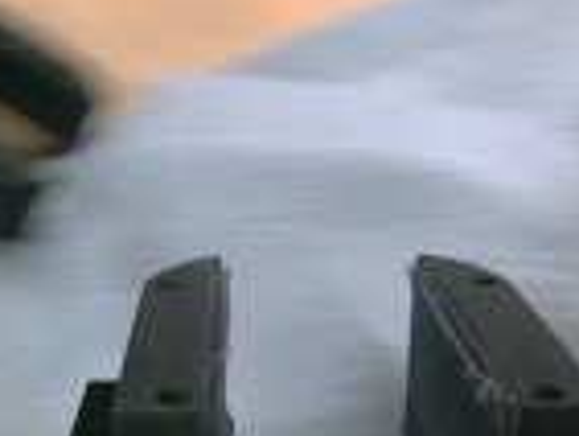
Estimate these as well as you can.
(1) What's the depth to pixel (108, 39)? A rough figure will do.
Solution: I'd estimate 0.28 meters.
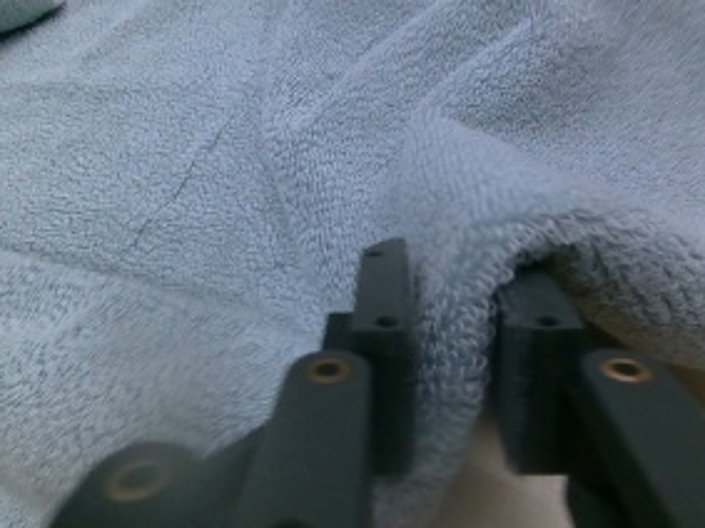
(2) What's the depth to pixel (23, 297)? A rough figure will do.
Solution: I'd estimate 0.19 meters.
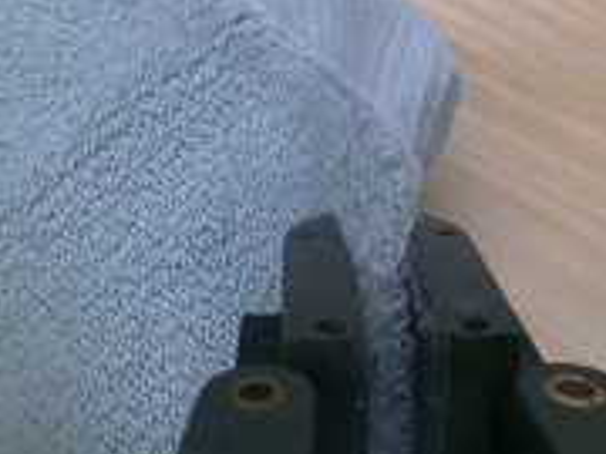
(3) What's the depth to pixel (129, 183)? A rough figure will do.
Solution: I'd estimate 0.15 meters.
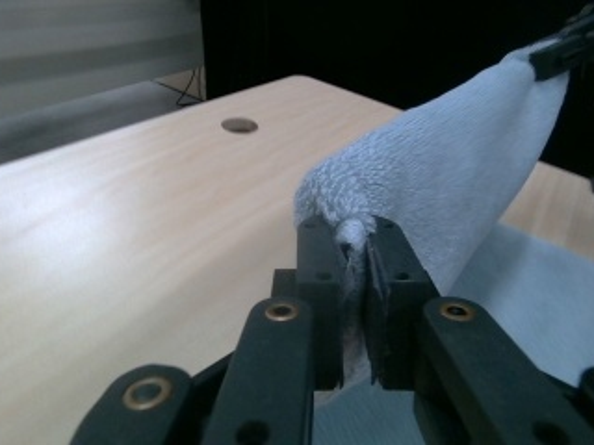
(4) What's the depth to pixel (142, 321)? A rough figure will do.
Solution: I'd estimate 0.28 meters.
